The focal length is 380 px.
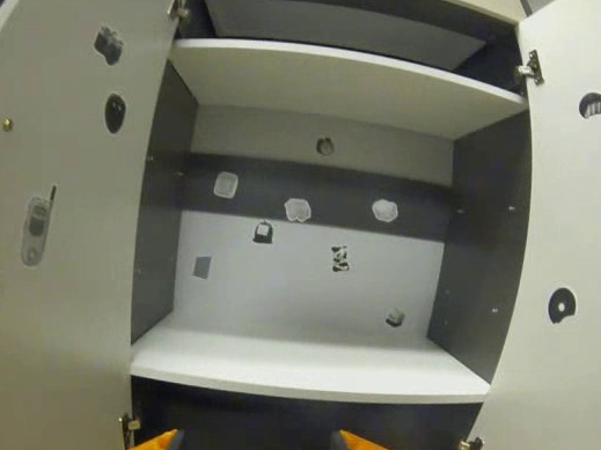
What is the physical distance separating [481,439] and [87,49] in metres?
0.61

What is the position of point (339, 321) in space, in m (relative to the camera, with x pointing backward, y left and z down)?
(-0.660, -0.075, 0.199)

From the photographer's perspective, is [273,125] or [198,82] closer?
[198,82]

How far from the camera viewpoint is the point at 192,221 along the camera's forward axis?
24.69 inches

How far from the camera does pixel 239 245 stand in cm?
63.8

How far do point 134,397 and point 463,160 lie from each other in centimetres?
68.6

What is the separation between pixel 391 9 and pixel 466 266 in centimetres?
48.3

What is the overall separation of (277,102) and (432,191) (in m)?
0.34

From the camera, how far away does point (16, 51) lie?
142mm

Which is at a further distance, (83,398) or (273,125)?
(273,125)

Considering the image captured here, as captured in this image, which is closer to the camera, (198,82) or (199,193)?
(198,82)

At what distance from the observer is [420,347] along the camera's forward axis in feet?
1.86

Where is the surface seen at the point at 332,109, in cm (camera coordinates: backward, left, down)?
(-61.0, -5.9, -22.7)

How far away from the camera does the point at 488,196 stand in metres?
0.53

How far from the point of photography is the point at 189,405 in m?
0.55

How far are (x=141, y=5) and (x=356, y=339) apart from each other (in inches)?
24.10

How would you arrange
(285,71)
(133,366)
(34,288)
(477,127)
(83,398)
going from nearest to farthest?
(34,288) < (83,398) < (133,366) < (285,71) < (477,127)

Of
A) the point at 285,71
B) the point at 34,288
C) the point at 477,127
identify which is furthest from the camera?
the point at 477,127

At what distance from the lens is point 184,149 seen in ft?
1.91

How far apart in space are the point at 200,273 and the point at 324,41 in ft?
1.82

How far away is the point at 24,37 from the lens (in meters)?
0.14

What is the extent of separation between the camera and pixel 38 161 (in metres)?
0.19

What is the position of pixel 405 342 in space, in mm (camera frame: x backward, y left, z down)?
(-596, -188, 226)
